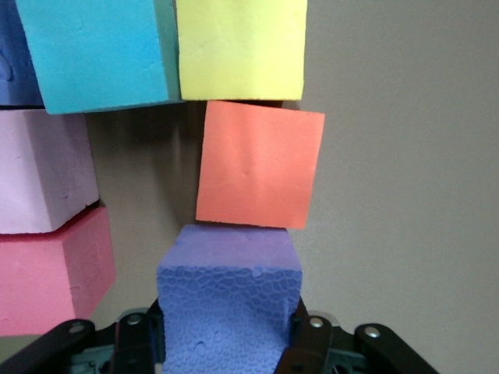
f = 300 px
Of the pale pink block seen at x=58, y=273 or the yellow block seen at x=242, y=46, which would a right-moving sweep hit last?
the yellow block

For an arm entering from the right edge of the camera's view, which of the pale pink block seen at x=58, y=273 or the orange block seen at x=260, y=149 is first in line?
the orange block

